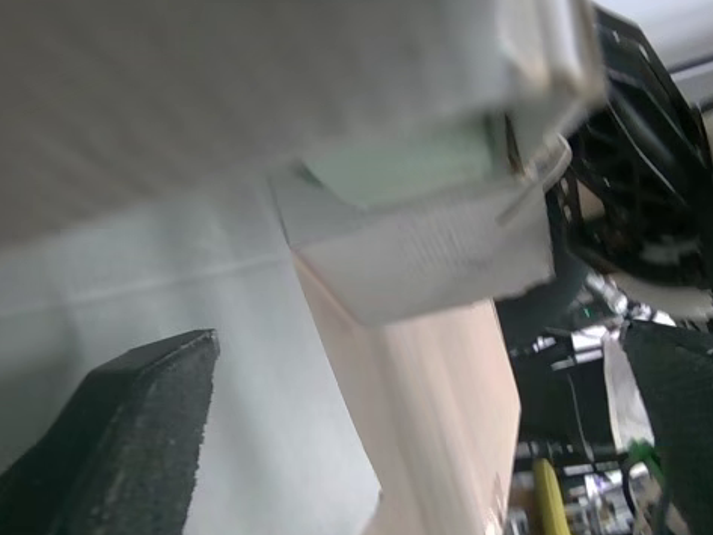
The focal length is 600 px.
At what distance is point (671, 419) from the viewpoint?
0.266 feet

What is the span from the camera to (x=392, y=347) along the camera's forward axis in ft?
0.904

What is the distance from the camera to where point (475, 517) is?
1.177 feet

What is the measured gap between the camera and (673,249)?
0.168 meters

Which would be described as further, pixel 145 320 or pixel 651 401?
pixel 145 320

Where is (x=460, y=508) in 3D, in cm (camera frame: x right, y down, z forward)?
(6.0, 13.9, 33.0)

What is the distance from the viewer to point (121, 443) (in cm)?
6.4

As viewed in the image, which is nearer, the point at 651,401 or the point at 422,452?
the point at 651,401

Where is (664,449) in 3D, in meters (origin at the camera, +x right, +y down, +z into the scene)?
(0.046, 0.027, 0.084)

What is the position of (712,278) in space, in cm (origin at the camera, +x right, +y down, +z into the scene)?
(9.2, 0.3, 14.7)

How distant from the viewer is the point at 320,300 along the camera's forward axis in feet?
0.679

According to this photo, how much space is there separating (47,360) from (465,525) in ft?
0.962

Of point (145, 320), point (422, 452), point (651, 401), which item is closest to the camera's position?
point (651, 401)

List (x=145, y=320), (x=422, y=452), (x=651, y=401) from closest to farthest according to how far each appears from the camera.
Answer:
(x=651, y=401) < (x=145, y=320) < (x=422, y=452)

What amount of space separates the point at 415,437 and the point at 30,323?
0.711ft

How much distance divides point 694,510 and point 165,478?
7.0 centimetres

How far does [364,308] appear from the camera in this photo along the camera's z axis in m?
0.247

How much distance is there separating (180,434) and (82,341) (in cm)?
2.9

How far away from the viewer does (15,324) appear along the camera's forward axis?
9.1cm

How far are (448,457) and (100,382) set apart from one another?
0.281 metres

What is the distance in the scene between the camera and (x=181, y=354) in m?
0.082

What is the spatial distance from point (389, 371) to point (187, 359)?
19.6 centimetres
